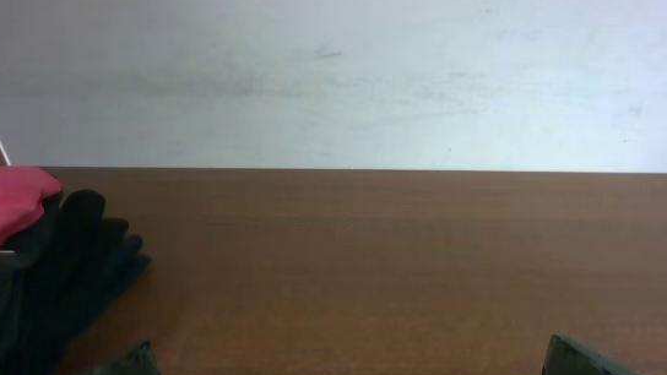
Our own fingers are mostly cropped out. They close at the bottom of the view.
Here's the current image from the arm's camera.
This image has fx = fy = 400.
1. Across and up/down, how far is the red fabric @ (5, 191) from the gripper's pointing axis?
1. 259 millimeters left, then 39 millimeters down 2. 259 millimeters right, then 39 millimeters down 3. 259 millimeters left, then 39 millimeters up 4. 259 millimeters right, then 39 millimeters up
1.
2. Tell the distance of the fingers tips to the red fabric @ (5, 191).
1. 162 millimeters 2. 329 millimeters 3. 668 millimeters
2.
